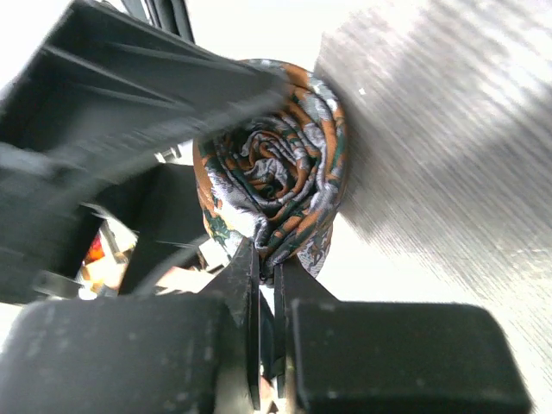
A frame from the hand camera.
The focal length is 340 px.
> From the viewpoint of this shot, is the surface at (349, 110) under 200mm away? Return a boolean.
True
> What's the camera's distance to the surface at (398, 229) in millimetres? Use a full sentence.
The surface at (398, 229) lies at roughly 136mm from the camera.
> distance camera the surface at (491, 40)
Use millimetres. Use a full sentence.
The surface at (491, 40) sits 68mm from the camera.
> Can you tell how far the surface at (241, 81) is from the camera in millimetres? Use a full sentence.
From the lens, the surface at (241, 81) is about 122mm away.
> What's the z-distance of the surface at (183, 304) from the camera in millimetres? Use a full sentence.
The distance between the camera and the surface at (183, 304) comes out to 38mm.
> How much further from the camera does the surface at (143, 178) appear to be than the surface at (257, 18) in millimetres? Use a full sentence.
The distance from the camera to the surface at (143, 178) minus the distance to the surface at (257, 18) comes out to 39mm.
